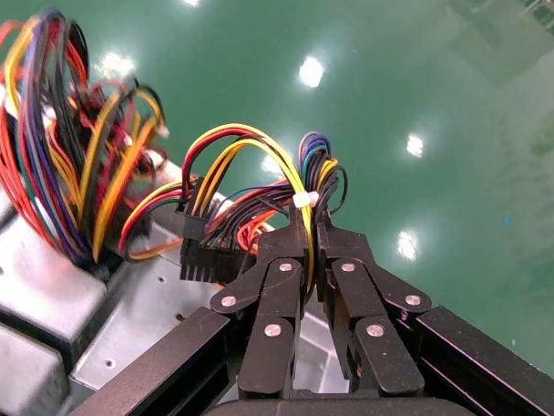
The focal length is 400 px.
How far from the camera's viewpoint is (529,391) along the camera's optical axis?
7.4 cm

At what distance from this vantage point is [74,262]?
224mm

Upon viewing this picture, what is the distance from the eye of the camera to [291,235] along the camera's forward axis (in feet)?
0.450

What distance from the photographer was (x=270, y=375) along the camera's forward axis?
3.05 inches

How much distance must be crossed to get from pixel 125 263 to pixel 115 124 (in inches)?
3.38

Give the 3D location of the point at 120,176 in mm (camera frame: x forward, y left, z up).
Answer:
(209, 82, 17)

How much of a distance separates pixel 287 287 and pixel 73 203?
0.497 feet

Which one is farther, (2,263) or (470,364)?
(2,263)

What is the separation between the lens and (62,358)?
22.2 cm

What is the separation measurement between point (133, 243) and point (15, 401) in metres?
0.099

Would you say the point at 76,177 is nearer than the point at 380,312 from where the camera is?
No

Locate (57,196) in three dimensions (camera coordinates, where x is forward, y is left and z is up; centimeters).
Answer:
(19.7, 10.8, 0.6)

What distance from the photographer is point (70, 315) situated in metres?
0.215

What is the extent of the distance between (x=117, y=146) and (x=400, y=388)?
192mm

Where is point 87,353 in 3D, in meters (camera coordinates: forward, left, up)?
(0.229, 0.109, -0.084)

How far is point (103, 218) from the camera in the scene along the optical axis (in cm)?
20.8

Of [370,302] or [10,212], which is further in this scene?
[10,212]

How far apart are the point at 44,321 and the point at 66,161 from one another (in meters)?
0.085

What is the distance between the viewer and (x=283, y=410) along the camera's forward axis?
64 millimetres

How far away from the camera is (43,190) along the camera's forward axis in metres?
0.191

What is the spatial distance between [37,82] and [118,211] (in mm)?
76
